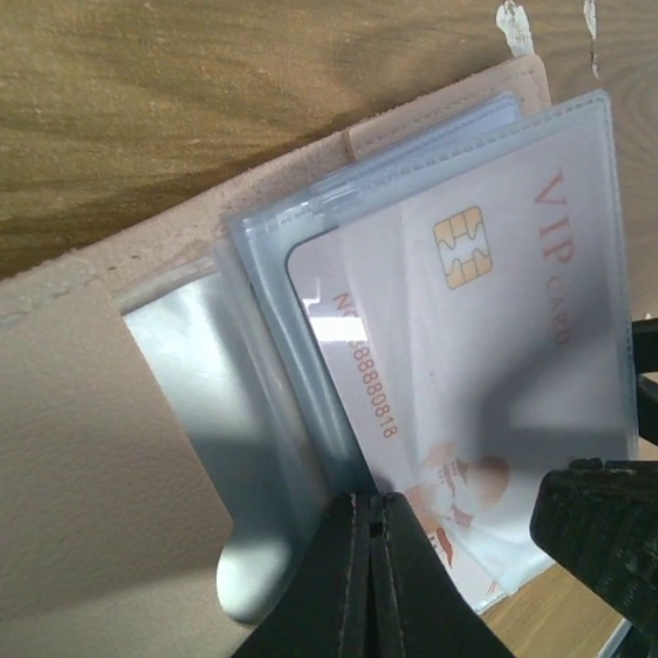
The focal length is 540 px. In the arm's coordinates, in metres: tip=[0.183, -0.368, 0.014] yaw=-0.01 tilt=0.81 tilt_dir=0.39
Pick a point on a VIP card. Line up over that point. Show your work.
VIP card: at (479, 370)
Where the gripper would land: (355, 519)
Offset right in the picture ≈ 0.016 m
Offset up in the picture ≈ 0.027 m
Picture right, in the arm's axes = (cos(yaw), sin(yaw)) = (cos(-0.01), sin(-0.01)) = (1.000, -0.010)
Picture up, in the arm's axes = (-sin(yaw), cos(yaw)) = (0.010, 1.000)
Move = offset right × picture right + offset up × picture up = 0.016 × (1.000, -0.010) + 0.027 × (0.010, 1.000) = (0.016, 0.027) m
Target = tip + move = (0.183, -0.368) + (0.016, 0.027) = (0.199, -0.341) m
Distance to move = √(0.016² + 0.027²) = 0.031 m
Lined up to begin with (within 0.02 m)? 0.031 ≥ 0.02, so no
